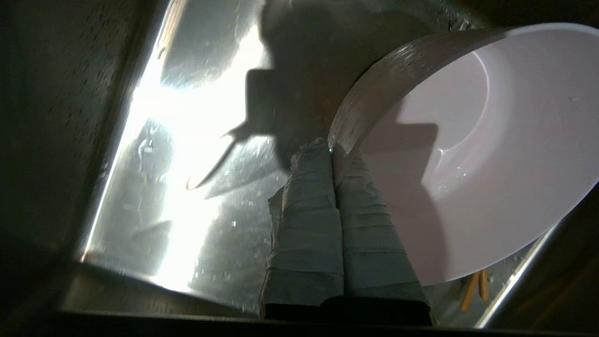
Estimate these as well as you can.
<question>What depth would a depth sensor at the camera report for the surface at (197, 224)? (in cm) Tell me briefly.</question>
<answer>I'd say 29.1cm.</answer>
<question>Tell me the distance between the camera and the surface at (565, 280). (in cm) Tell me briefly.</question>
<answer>Depth: 32.8cm.</answer>
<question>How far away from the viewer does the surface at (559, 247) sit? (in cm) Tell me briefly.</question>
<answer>That's 34.1cm.</answer>
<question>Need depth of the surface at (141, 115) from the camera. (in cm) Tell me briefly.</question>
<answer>Its depth is about 26.1cm.</answer>
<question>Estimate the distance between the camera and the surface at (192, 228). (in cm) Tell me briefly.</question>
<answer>Around 29.0cm.</answer>
